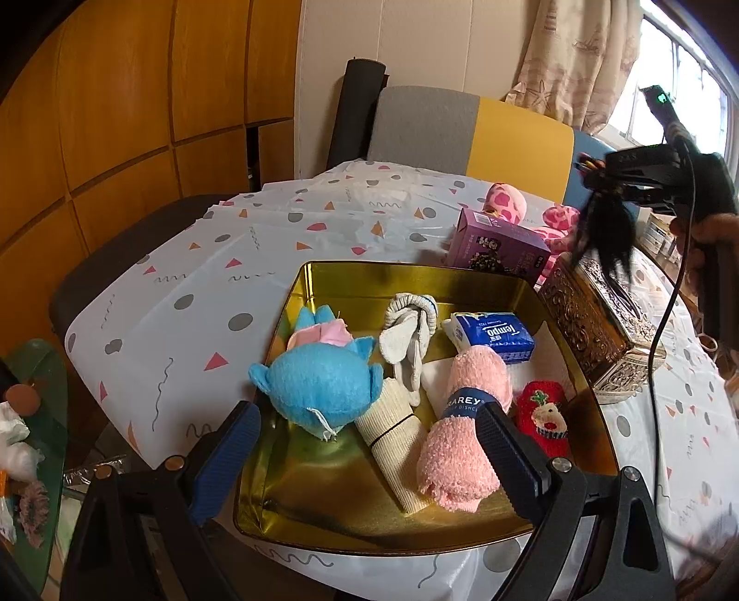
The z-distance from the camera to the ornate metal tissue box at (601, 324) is twenty-two centimetres.
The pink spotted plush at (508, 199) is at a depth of thirty-seven centimetres.
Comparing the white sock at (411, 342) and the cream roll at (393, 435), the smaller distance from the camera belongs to the cream roll.
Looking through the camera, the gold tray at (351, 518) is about seventeen centimetres away.
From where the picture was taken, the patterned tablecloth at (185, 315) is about thirty centimetres away.
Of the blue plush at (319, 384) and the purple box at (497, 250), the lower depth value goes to the blue plush.
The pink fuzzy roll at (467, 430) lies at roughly sixteen centimetres from the camera.
